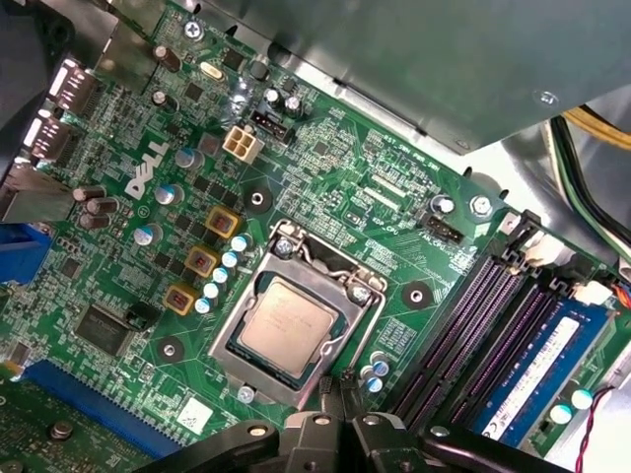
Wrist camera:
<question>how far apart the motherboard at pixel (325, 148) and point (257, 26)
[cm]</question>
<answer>5.5</answer>
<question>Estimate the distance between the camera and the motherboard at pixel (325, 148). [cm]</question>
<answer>15.5</answer>
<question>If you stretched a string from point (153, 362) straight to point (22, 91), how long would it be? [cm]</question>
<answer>11.2</answer>
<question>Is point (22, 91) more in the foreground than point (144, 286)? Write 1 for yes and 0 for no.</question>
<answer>1</answer>
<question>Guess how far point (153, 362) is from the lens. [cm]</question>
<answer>16.7</answer>
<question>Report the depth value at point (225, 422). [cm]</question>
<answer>16.7</answer>
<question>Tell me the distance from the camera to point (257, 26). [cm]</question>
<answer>15.3</answer>
